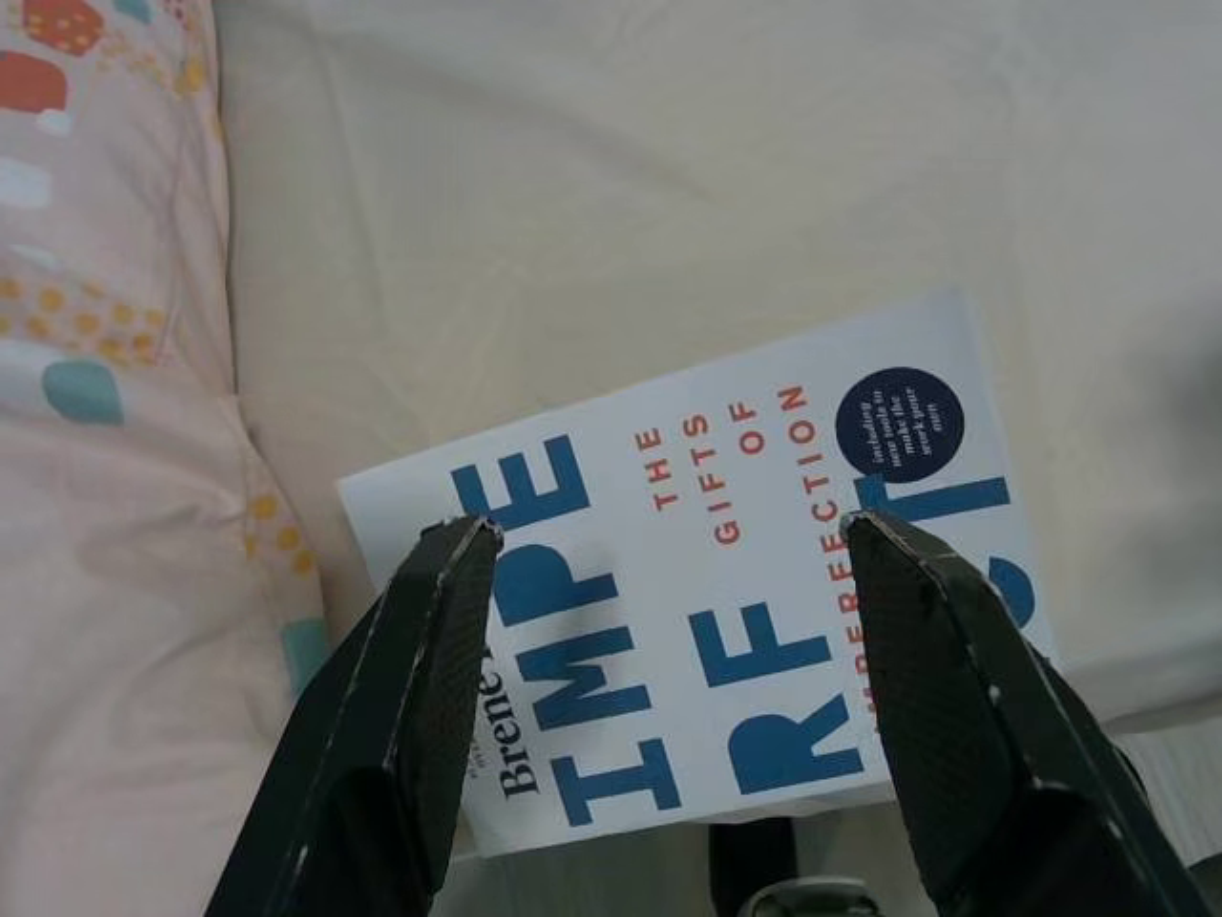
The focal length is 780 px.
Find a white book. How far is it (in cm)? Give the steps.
Pixel: (726, 574)
Opposite edges: (647, 382), (778, 812)
Size in pixels = √((778 - 647)² + (812 - 382)²) = 450 px
True size ≈ 14.7 cm
Depth = focal length × true size / size in pixels = 780 × 14.7 / 450 = 25.5 cm
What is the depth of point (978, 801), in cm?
7.3
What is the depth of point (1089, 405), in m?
0.27
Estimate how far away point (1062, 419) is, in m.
0.27
